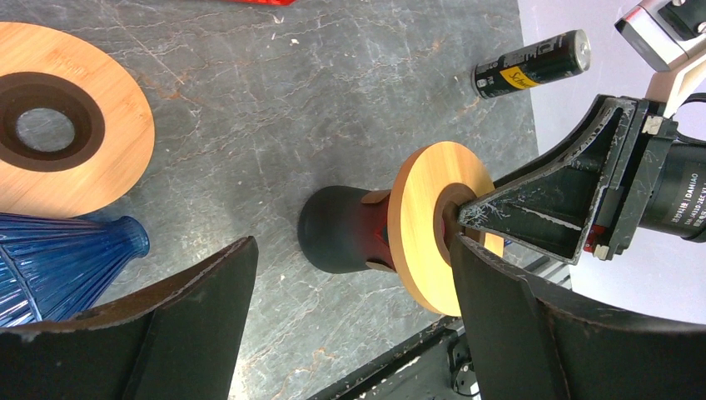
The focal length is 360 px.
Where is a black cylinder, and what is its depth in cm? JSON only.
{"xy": [675, 212], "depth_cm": 20.2}
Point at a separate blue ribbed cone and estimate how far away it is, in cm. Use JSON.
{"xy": [65, 256], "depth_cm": 20.4}
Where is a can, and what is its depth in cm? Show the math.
Pixel: (552, 60)
Edge pixels: (525, 47), (538, 85)
Size in pixels = sqrt((538 - 525)**2 + (85 - 47)**2) = 40 px
Real size ~ 5.4 cm
Distance from the camera = focal length * real size / size in pixels = 360 * 5.4 / 40 = 48.6 cm
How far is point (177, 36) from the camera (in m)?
0.29
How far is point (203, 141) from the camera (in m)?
0.30
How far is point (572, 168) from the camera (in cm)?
21.9
